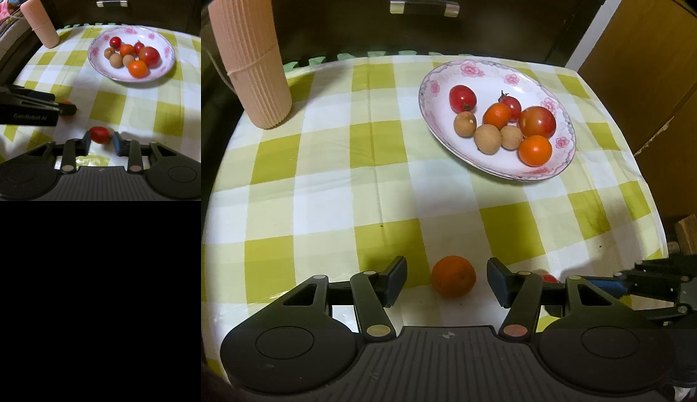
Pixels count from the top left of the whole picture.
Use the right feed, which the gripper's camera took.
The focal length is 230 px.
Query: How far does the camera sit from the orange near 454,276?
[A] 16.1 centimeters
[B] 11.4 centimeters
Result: A
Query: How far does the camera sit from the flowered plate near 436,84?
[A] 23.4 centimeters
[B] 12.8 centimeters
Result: A
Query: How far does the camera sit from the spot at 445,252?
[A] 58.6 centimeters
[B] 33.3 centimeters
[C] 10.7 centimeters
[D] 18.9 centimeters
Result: D
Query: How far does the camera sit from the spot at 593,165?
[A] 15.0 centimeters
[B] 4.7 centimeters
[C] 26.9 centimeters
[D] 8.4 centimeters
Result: C
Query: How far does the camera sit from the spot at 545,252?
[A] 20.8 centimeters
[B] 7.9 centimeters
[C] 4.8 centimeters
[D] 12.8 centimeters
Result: A
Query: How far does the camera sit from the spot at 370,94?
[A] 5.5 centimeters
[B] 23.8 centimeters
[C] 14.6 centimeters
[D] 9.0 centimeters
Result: B
